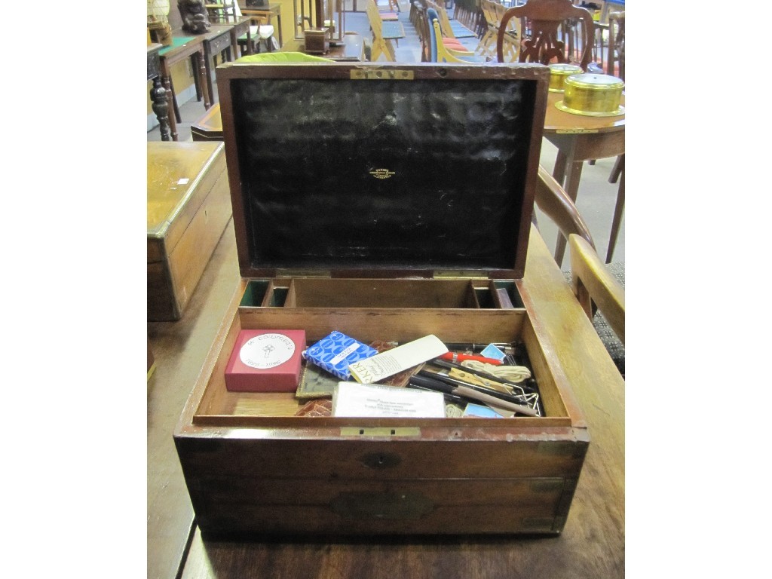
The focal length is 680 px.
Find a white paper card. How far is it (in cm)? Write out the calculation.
Location: (385, 402)
Opposite edges: (332, 398), (444, 405)
Size in pixels = sqrt((444 - 332)^2 + (405 - 398)^2) = 112 px
Physical size ≈ 11.0 cm
Distance from the camera = focal length * physical size / size in pixels = 680 * 11.0 / 112 = 66.8 cm
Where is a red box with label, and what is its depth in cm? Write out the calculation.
Location: (265, 360)
Opposite edges: (225, 378), (304, 344)
Size in pixels = sqrt((304 - 225)^2 + (378 - 344)^2) = 86 px
Physical size ≈ 9.5 cm
Distance from the camera = focal length * physical size / size in pixels = 680 * 9.5 / 86 = 75.1 cm
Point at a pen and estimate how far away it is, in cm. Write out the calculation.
Location: (472, 393)
Opposite edges: (410, 378), (538, 414)
Size in pixels = sqrt((538 - 410)^2 + (414 - 378)^2) = 133 px
Physical size ≈ 13.8 cm
Distance from the camera = focal length * physical size / size in pixels = 680 * 13.8 / 133 = 70.6 cm
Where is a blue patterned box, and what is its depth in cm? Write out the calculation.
Location: (338, 353)
Opposite edges: (302, 355), (378, 351)
Size in pixels = sqrt((378 - 302)^2 + (355 - 351)^2) = 76 px
Physical size ≈ 8.4 cm
Distance from the camera = focal length * physical size / size in pixels = 680 * 8.4 / 76 = 75.2 cm
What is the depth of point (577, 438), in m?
0.579
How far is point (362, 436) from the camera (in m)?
0.581
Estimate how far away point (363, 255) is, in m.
0.865
